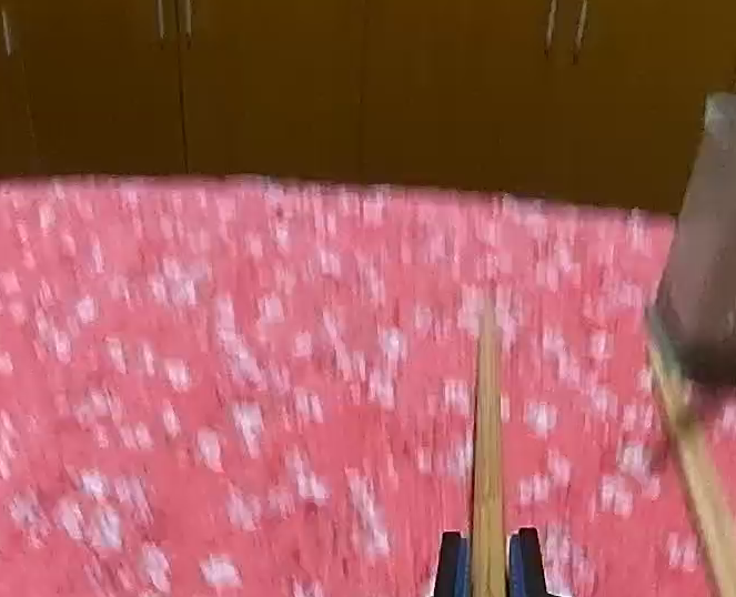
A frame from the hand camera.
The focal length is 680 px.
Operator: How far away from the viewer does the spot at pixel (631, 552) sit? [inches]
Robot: about 7.9 in
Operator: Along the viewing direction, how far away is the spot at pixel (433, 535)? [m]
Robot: about 0.208 m
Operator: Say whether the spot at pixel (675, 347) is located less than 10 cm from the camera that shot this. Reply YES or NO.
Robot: NO
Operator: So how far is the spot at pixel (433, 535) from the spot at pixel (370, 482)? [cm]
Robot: about 3.0 cm
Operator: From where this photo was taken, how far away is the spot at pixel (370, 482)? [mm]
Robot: about 227 mm
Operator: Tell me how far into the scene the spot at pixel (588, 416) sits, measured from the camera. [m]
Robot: about 0.252 m
